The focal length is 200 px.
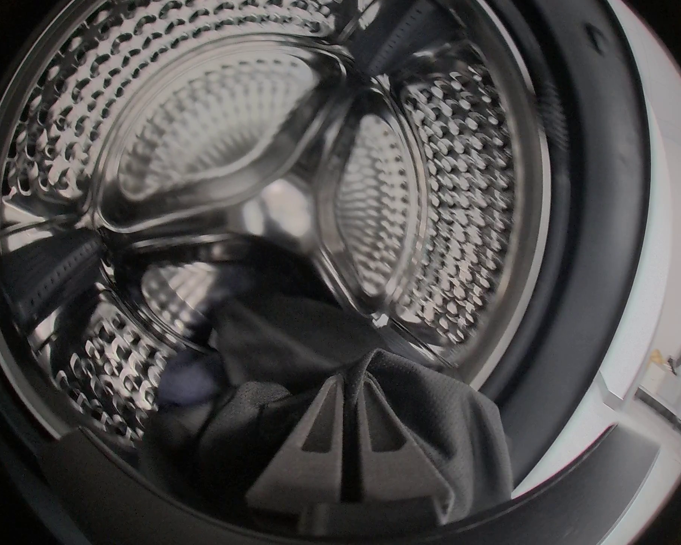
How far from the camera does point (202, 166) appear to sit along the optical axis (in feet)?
0.565

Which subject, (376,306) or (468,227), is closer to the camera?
(468,227)

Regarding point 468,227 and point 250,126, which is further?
point 468,227

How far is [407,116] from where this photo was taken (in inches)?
9.78

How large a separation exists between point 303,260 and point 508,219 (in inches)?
10.68

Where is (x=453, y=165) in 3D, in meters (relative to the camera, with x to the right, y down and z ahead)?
(0.167, -0.161, 0.243)

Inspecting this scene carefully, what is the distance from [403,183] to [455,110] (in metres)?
0.157

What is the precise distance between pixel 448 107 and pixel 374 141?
0.119 meters

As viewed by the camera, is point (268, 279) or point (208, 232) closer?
point (208, 232)

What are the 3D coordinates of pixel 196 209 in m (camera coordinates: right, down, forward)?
(-0.158, -0.070, 0.180)

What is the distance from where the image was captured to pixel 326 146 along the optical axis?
210 mm

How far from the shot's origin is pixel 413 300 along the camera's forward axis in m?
0.332

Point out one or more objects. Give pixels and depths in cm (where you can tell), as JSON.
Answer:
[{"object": "clothes", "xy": [454, 430]}, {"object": "drum", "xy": [449, 212], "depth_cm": 28.2}]

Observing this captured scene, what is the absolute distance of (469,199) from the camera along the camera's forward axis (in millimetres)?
243

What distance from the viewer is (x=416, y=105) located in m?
0.222

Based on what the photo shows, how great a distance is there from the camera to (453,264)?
283mm

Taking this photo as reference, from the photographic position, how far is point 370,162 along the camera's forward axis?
271 millimetres

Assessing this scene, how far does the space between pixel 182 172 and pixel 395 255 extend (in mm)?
352
